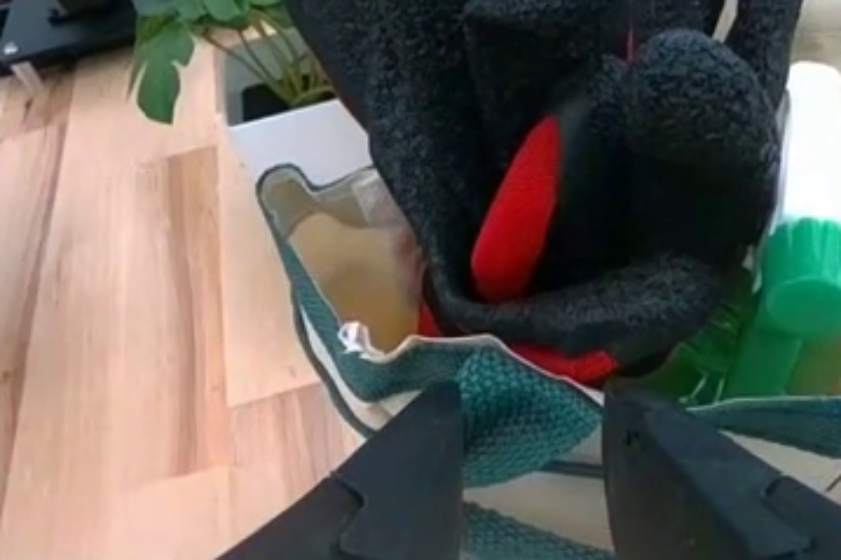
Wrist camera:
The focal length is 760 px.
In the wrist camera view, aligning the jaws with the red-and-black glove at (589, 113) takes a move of 1.0 centimetres to the right and 3.7 centimetres up.
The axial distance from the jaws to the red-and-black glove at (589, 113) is 3.3 centimetres.
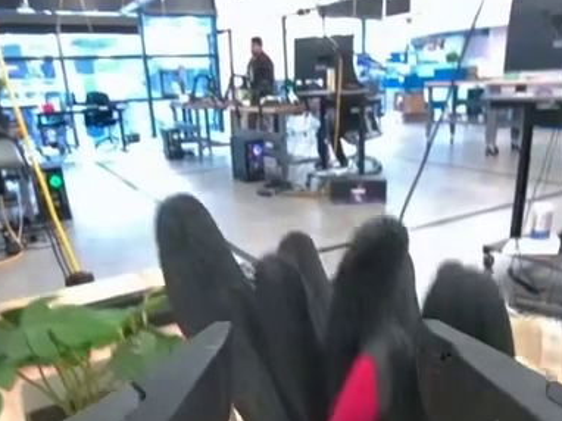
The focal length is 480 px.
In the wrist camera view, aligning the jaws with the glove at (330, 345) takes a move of 0.6 centimetres to the right and 3.3 centimetres down.
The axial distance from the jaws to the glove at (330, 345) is 5.3 centimetres.
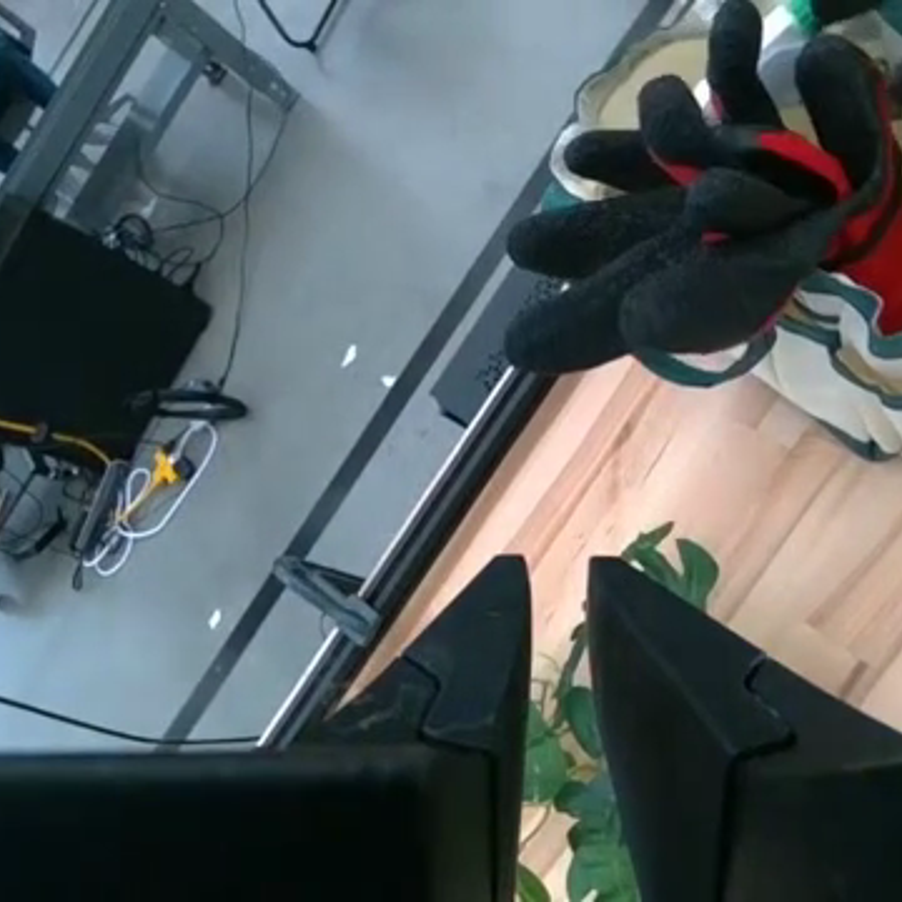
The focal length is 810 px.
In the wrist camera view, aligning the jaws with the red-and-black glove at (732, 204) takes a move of 6.9 centimetres to the right and 4.3 centimetres up.
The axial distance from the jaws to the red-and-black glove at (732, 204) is 18.1 centimetres.
